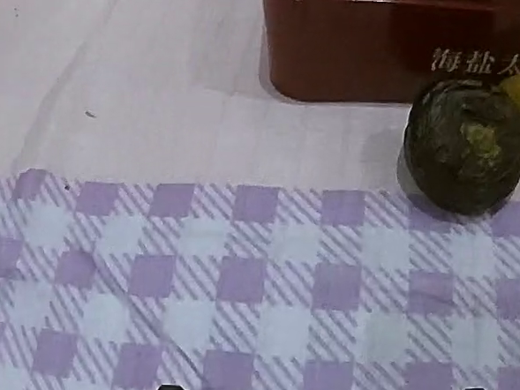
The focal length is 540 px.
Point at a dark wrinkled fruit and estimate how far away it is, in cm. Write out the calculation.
Position in the image: (466, 137)
Edges: (466, 80), (466, 214)
Span in the image = 214 - 80 = 134 px
True span ~ 3.9 cm
Depth = focal length * true span / span in the image = 540 * 3.9 / 134 = 15.7 cm
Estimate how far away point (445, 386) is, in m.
0.13
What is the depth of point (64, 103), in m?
0.18
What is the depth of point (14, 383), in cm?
13.2
